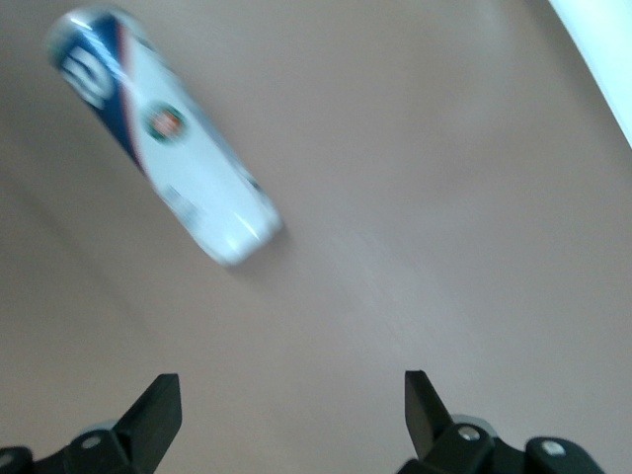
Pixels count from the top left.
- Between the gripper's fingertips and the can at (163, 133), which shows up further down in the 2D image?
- the gripper's fingertips
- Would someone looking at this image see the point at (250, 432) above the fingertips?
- no
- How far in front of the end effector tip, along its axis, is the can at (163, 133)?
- 14.3 cm
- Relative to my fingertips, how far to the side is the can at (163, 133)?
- 10.6 cm to the left
